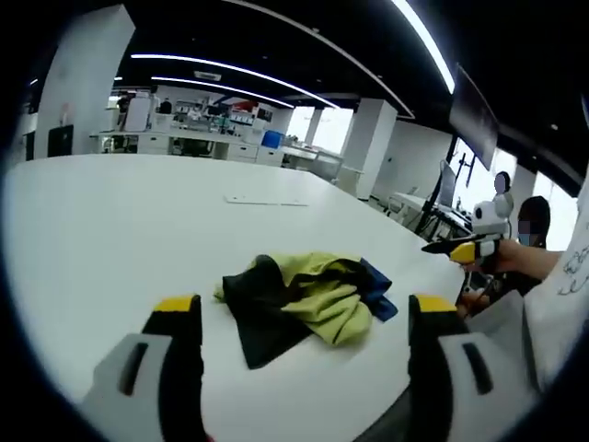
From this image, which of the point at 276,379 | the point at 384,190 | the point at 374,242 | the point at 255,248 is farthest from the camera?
the point at 384,190

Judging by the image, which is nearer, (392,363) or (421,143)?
(392,363)

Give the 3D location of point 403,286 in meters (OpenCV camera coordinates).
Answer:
(0.232, 0.163, 0.385)

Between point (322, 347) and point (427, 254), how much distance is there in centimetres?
59.3

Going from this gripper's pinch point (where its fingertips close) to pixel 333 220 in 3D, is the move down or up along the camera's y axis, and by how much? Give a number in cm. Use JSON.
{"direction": "up", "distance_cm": 3.7}

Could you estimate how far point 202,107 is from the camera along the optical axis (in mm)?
4974

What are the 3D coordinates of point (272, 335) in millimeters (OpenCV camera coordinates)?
(-37, 147, 205)

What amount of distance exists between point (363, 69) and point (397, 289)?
12.968 feet

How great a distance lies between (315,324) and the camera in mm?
227

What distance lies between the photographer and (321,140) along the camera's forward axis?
640.9cm

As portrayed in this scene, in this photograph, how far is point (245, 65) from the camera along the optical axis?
152.49 inches

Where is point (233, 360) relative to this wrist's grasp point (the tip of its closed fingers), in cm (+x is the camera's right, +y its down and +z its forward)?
(-7.4, 10.8, 3.6)

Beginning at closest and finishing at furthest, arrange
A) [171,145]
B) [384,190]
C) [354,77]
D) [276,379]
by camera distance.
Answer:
[276,379], [171,145], [354,77], [384,190]

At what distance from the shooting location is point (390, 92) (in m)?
3.34

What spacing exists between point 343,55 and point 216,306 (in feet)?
12.85

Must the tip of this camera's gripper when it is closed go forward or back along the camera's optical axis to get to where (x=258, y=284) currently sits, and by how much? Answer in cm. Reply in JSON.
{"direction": "forward", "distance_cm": 11.2}

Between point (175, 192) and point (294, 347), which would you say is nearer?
point (294, 347)

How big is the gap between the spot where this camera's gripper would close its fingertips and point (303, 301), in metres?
0.14

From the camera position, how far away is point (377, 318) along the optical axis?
0.28 m

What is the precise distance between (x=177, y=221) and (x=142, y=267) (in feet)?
0.53

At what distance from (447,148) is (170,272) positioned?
5.65 metres

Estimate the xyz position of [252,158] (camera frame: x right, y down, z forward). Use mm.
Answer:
(-677, -771, 2468)

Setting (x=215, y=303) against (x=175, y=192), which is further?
(x=175, y=192)

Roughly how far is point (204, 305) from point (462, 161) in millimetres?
2255

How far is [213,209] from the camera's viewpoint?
46.4 centimetres

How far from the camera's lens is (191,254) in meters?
0.29

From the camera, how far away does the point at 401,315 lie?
0.30 m
